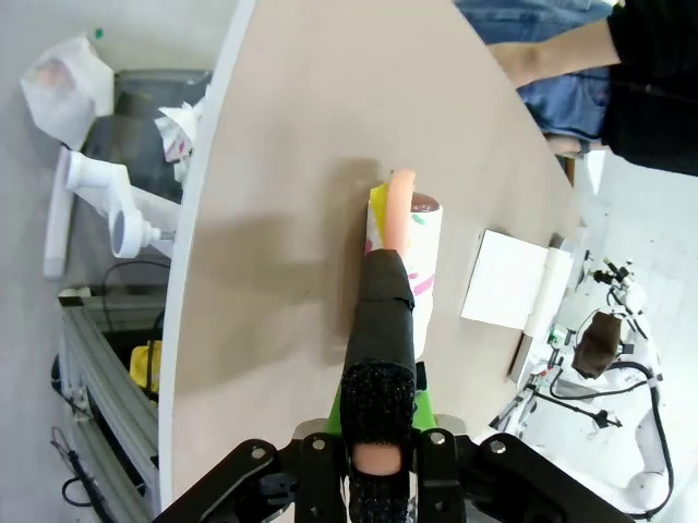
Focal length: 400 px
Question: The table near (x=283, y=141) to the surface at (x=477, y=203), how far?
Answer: about 10.1 inches

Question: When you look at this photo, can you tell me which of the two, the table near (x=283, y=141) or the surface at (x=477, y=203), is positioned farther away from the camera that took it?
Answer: the surface at (x=477, y=203)

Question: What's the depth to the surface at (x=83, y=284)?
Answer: about 32.9 inches

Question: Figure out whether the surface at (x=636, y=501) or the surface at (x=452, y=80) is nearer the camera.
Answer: the surface at (x=452, y=80)

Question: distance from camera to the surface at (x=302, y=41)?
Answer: about 6.6 inches

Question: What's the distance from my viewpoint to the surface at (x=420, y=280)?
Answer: about 8.7 inches

